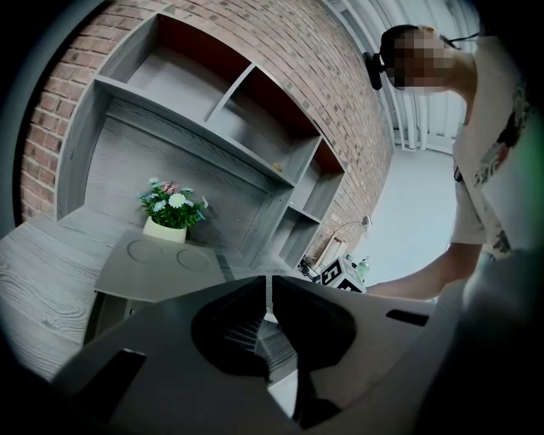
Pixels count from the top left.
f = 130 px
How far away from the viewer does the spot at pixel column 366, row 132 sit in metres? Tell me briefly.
It's about 0.799 meters away.

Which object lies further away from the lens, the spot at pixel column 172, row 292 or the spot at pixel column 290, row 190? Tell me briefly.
It's the spot at pixel column 290, row 190.

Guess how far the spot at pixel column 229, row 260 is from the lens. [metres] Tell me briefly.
About 0.435 meters.

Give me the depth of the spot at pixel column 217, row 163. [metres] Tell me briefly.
0.365 meters.

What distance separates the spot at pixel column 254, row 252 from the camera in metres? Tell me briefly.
About 0.464 meters.

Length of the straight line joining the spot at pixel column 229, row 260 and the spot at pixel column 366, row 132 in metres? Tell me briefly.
Roughly 1.304 meters.

